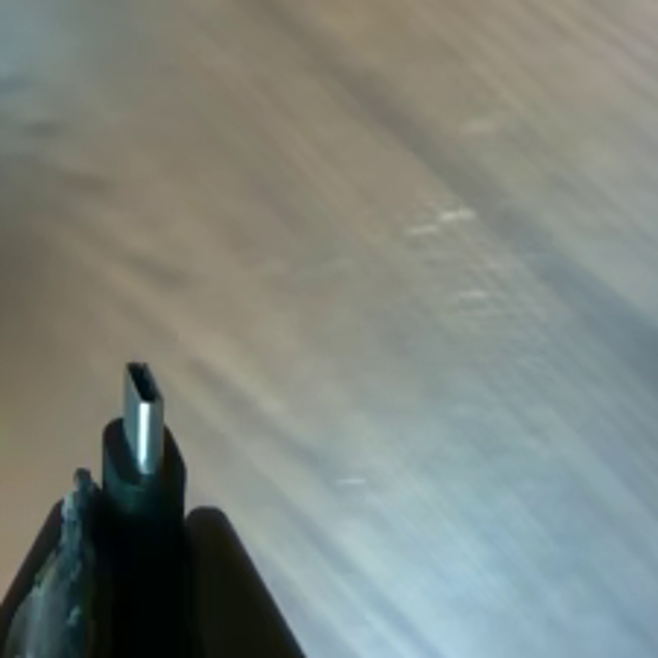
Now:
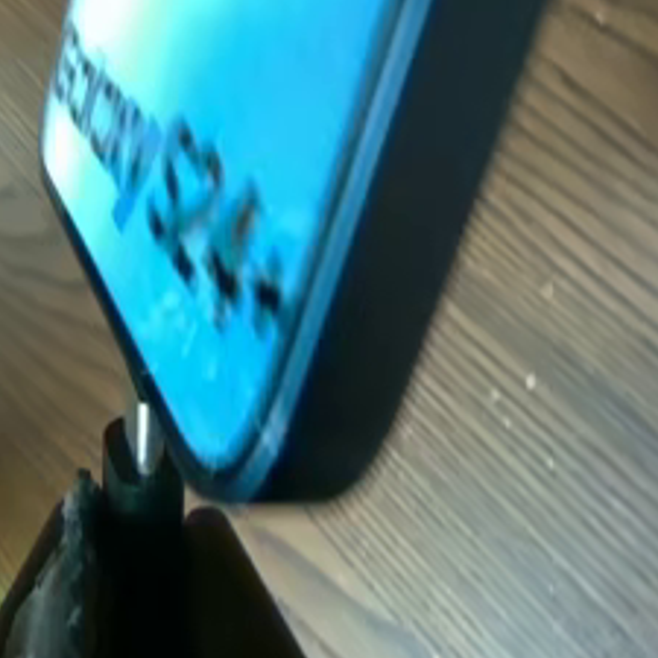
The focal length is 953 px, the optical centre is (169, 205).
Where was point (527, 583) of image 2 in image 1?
[443, 407]
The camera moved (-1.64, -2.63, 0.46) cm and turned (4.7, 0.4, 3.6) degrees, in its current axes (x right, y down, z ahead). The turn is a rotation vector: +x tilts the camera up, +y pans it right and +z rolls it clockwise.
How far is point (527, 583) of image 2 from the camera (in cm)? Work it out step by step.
Same point in image 1: (443, 407)
Lens distortion: small
Without the rotation = (443, 407) rotated by (-4.7, -0.4, -3.6) degrees = (456, 472)
Shift in y = 472 − 583 = -111 px
Pixels from centre = 472 − 205 = 267 px
Depth = (focal length × move down − pixels from centre × move ahead) ÷ shift = (953 × (-2.63) − 267 × 0.46) ÷ (-111) = (-2506.39 − 122.82) ÷ (-111) = -2629.21 ÷ (-111) = 23.7 cm
